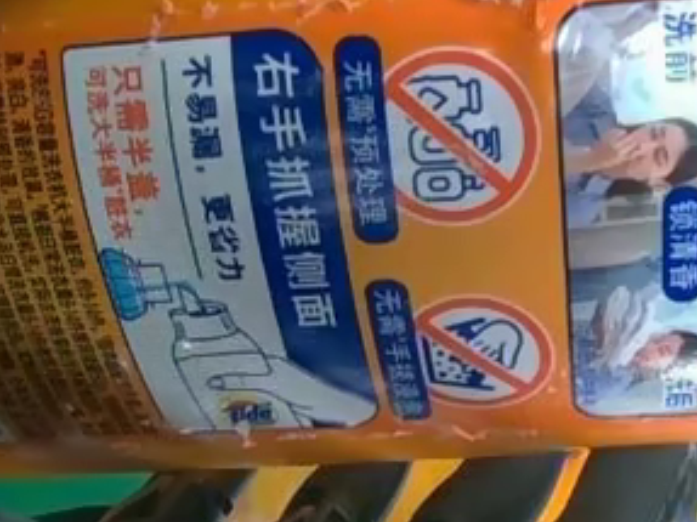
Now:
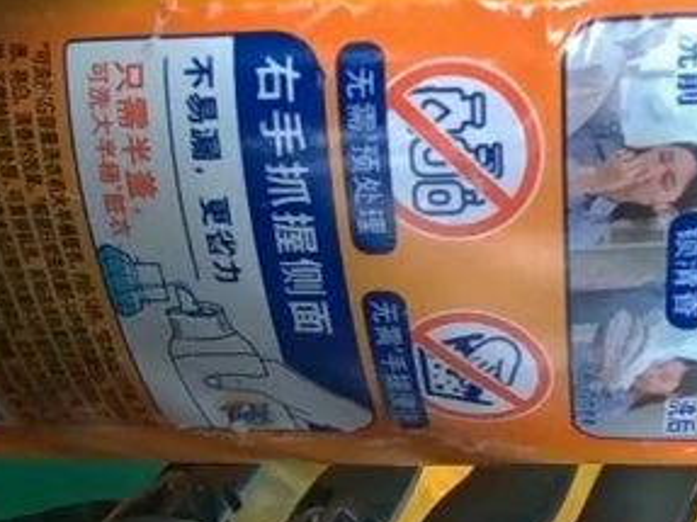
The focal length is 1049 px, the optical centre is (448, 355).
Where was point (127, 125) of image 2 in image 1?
moved
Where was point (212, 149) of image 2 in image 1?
moved
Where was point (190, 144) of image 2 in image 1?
moved
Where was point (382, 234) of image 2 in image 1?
moved
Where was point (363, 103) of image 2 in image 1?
moved
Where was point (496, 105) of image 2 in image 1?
moved
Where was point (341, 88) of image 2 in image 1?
moved
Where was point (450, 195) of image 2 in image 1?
moved
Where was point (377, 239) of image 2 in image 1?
moved
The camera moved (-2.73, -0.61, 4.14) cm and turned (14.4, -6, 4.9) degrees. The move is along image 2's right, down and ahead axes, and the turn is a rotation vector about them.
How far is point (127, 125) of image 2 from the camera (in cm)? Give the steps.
Match in image 1: it moved, so can't triangulate
Depth by eye ~ 10.2 cm
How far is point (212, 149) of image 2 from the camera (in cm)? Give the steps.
Match in image 1: it moved, so can't triangulate
Depth by eye ~ 10.1 cm
